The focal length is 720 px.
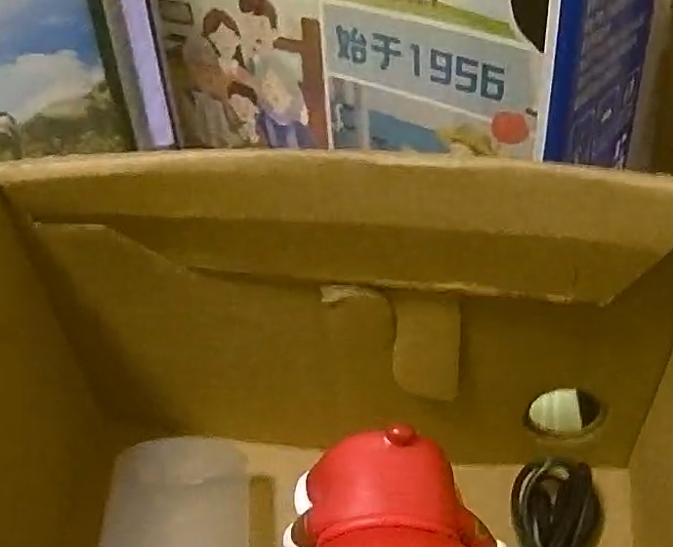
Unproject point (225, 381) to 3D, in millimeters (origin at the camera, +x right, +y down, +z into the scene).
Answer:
(-39, 37, 250)

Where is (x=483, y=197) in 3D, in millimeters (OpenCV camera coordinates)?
(36, -19, 179)

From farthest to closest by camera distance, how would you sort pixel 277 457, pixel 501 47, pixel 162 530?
pixel 277 457
pixel 501 47
pixel 162 530

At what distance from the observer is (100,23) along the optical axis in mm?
298

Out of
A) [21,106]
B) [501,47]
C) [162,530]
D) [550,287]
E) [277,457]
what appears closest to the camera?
[550,287]

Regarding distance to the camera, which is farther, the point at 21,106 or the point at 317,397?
the point at 21,106

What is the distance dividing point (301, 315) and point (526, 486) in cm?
9.5

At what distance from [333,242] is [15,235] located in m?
0.102

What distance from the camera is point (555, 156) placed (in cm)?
25.8

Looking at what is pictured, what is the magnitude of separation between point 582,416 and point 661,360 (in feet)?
0.122

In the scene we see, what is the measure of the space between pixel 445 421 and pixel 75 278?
0.132 metres

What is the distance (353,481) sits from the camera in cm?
13.4

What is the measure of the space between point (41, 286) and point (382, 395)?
120mm

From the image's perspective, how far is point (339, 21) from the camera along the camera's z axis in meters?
0.282

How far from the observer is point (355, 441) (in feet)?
0.462

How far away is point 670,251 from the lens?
0.177 metres

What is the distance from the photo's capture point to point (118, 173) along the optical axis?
197 mm

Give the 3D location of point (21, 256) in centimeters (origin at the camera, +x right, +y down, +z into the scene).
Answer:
(-10.1, -0.9, 22.1)

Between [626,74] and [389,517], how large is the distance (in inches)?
9.10

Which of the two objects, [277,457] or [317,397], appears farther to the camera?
[277,457]

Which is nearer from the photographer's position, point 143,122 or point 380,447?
point 380,447

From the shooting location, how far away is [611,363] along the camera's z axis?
21.2 centimetres

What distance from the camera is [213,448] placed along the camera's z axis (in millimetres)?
244
